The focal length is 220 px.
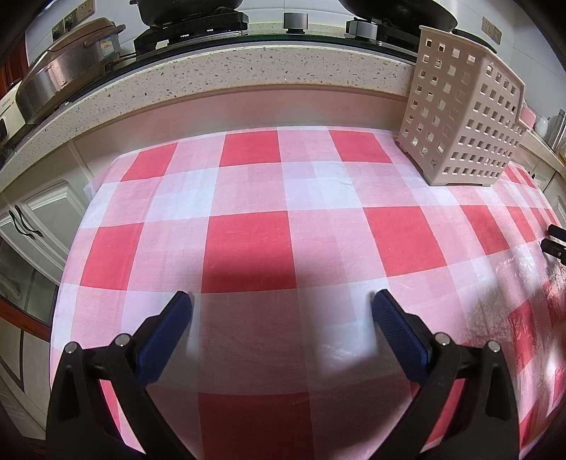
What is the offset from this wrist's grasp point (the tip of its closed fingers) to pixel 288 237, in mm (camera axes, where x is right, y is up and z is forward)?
(5, 32, 10)

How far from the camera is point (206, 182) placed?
17.2 centimetres

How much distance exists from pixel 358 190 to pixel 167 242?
14.9 cm

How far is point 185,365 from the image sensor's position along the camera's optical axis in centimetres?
9.2

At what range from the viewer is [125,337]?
2.44 inches

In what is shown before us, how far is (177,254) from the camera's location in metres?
0.132

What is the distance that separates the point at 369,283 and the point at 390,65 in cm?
20.1

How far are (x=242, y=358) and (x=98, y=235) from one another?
159 millimetres

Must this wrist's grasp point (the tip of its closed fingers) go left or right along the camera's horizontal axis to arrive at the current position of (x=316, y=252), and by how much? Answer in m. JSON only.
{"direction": "right", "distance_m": 0.022}

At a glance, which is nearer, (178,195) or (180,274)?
(180,274)

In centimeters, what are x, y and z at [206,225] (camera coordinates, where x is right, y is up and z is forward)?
(-5.3, 0.5, 14.6)

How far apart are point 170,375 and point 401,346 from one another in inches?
4.55

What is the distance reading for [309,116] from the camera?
8.53 inches

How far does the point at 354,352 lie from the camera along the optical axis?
98mm

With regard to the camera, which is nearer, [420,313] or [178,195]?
[420,313]

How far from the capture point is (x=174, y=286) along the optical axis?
119mm

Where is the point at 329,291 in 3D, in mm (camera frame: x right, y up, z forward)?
(27, -33, 119)

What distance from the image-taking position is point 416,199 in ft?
0.535

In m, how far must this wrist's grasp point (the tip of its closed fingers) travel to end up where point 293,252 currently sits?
0.024

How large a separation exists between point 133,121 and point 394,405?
0.334m

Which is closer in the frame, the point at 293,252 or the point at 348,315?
the point at 348,315

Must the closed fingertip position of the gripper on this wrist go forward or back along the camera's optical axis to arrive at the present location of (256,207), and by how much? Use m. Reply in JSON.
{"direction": "forward", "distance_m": 0.025}

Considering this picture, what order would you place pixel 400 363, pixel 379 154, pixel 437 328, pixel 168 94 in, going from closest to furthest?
pixel 400 363 → pixel 437 328 → pixel 168 94 → pixel 379 154

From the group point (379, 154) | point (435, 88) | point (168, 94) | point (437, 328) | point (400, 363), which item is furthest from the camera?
point (379, 154)

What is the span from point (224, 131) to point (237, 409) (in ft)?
0.817

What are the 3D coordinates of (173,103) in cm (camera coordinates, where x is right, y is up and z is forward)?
(-11.3, 13.5, 17.8)

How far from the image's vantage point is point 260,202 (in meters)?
0.159
